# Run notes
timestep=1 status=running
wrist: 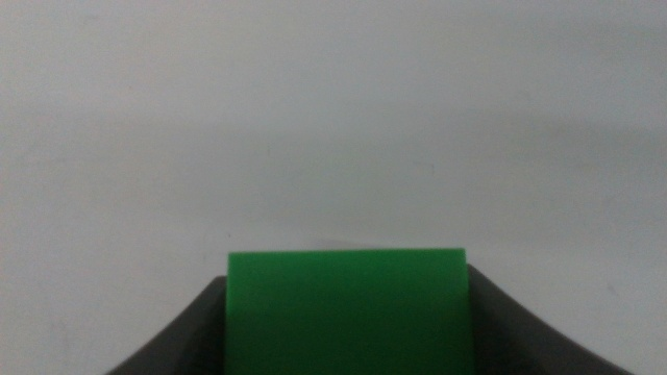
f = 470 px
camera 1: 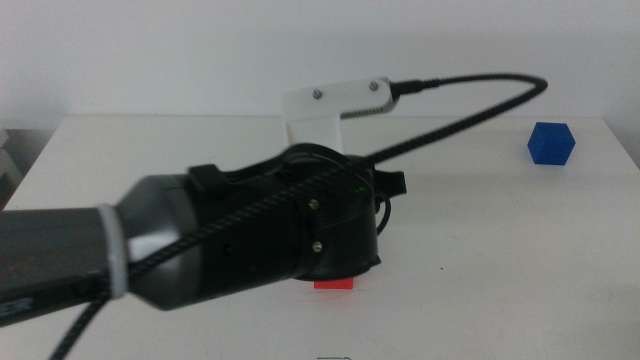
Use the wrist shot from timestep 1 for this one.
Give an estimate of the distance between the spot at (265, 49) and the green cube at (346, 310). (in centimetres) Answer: 29.6 cm
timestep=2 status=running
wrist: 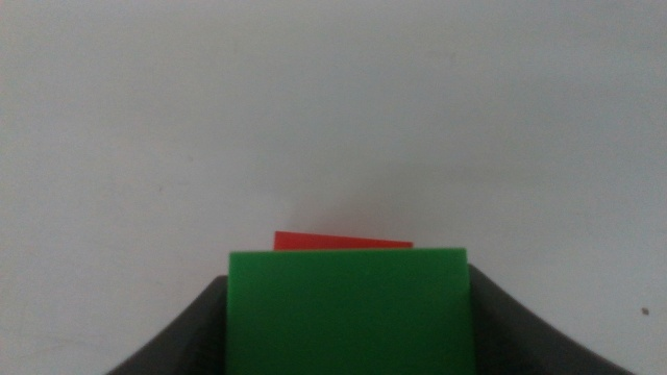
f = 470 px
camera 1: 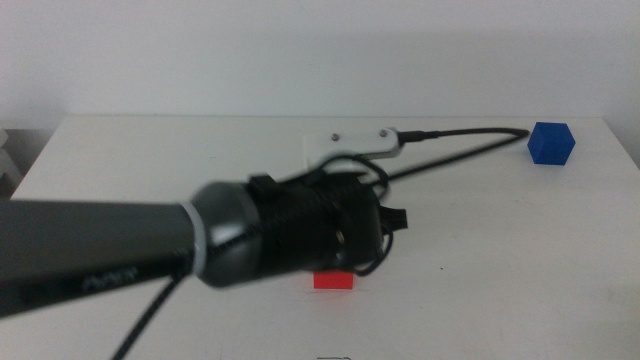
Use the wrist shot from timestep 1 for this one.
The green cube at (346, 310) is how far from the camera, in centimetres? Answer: 10.2 cm
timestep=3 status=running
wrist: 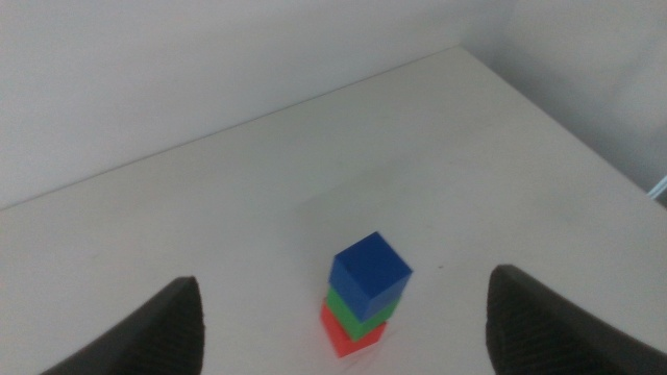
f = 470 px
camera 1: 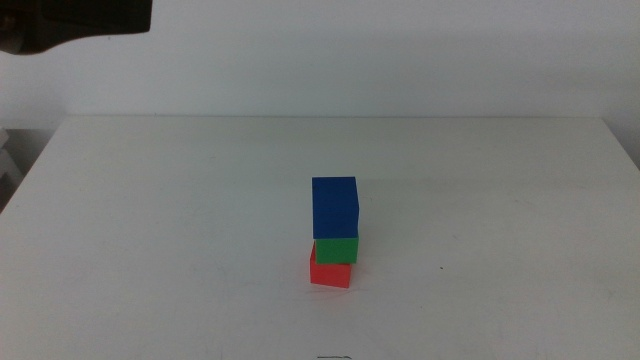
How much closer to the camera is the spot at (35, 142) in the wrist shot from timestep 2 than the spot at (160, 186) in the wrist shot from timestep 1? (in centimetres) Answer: 7.6 cm
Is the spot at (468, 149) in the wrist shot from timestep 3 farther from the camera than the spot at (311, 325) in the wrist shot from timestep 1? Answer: yep
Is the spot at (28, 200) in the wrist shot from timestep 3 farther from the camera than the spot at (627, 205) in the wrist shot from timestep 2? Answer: yep
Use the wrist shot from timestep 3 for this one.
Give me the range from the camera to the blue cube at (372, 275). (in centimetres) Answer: 39.9 cm
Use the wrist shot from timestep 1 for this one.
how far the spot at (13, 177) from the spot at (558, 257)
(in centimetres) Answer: 34.6 cm
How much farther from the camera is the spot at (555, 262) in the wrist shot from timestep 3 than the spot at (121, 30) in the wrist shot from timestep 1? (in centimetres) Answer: 26.1 cm
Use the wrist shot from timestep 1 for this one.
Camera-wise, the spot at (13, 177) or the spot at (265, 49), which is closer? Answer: the spot at (13, 177)
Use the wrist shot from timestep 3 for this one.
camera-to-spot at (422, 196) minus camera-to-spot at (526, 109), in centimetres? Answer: -14.5 cm
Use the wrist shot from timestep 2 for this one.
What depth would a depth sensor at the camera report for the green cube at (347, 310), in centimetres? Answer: 10.0 cm
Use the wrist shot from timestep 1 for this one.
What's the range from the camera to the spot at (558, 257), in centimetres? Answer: 30.1 cm
